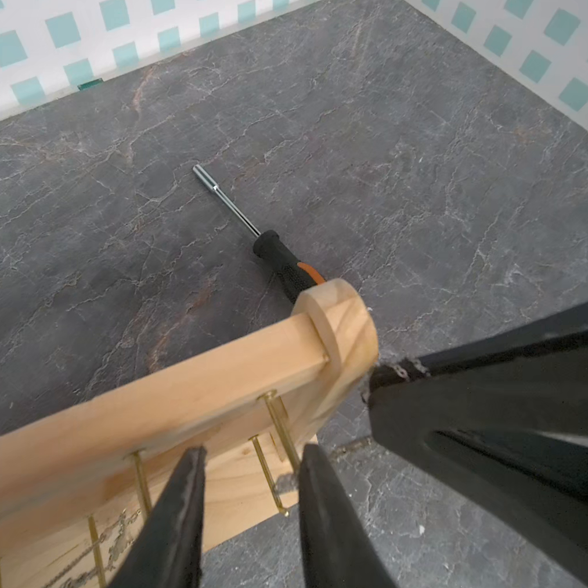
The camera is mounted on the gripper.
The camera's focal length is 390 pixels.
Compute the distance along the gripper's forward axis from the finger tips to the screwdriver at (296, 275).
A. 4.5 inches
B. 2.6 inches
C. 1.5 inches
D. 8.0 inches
D
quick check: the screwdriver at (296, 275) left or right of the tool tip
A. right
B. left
A
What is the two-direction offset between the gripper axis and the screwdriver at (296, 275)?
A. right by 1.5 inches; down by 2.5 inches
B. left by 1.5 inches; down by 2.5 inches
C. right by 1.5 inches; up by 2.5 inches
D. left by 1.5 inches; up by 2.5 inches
A
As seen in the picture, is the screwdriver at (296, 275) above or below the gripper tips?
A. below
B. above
B
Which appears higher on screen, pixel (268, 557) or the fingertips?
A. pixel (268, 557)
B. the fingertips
B
